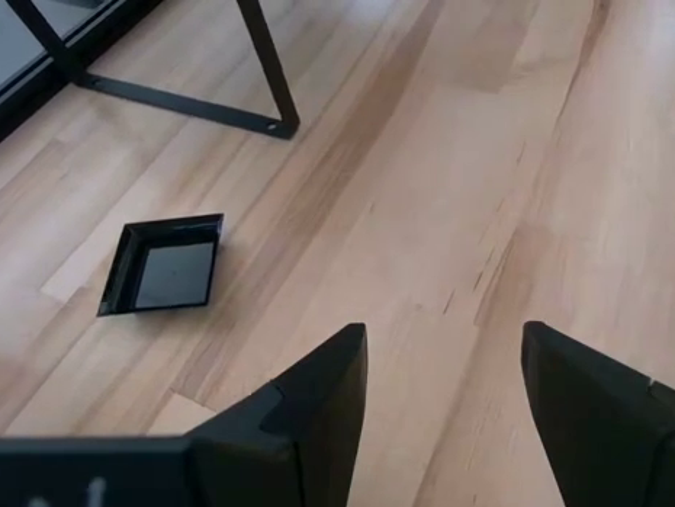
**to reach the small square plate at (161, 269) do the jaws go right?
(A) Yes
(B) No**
B

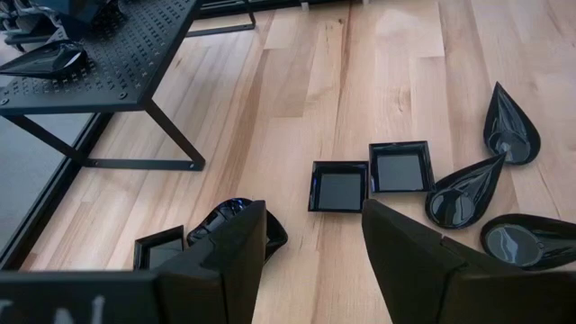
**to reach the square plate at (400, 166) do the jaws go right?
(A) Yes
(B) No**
A

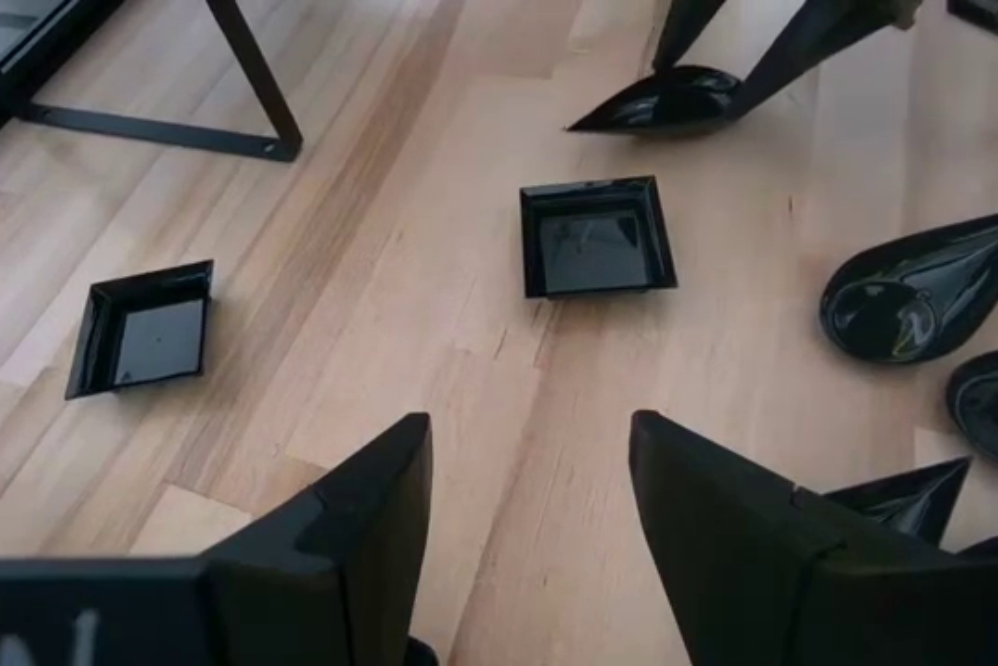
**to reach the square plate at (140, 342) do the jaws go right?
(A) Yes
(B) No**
B

